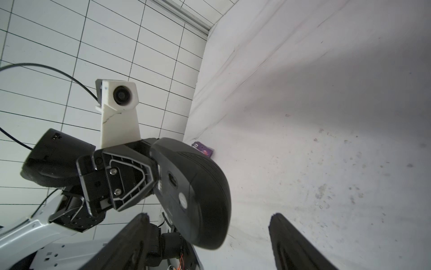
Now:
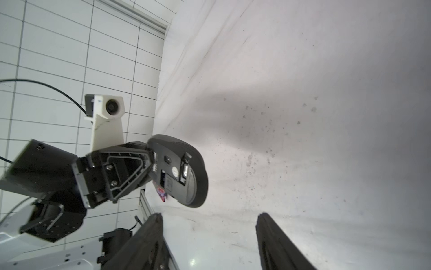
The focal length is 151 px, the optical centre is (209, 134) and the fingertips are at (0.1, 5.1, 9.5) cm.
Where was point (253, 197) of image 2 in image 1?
[323, 236]
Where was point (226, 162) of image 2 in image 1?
[284, 185]
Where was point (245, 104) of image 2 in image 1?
[319, 127]
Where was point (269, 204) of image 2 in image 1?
[350, 251]
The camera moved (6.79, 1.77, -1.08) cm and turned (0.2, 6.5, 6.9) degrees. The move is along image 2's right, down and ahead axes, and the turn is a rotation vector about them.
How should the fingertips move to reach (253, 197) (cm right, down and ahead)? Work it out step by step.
In image 1: (323, 236)
Lens distortion: small
Without the rotation = (323, 236) rotated by (-0.2, -6.5, -6.9) degrees = (309, 216)
Parallax in x = 309 - 253 = 56 px
Pixels from centre = 309 - 209 = 100 px
Depth = (focal length * move right - pixels from centre * move ahead) / parallax = (151 * 6.79 - 100 * (-1.08)) / 56 = (1025.29 - (-108)) / 56 = 1133.29 / 56 = 20.2 cm
Right of the camera: about 5.8 cm
Down from the camera: about 7.8 cm
From the fingertips = (right, down, depth) - fingertips = (5.8, 7.8, 20.2) - (0.1, 5.1, 9.5) = (5.7, 2.7, 10.7) cm
Between the fingers? no
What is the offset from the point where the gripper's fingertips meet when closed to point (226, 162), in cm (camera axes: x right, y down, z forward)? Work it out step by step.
In image 1: (284, 185)
Lens distortion: small
Without the rotation = (284, 185) rotated by (-0.2, -6.5, -6.9) degrees = (269, 175)
Parallax in x = 269 - 226 = 43 px
Pixels from centre = 269 - 209 = 60 px
Depth = (focal length * move right - pixels from centre * move ahead) / parallax = (151 * 6.79 - 60 * (-1.08)) / 43 = (1025.29 - (-64.8)) / 43 = 1090.09 / 43 = 25.4 cm
Right of the camera: about 2.8 cm
Down from the camera: about 4.2 cm
From the fingertips = (right, down, depth) - fingertips = (2.8, 4.2, 25.4) - (0.1, 5.1, 9.5) = (2.7, -0.9, 15.9) cm
Between the fingers? no
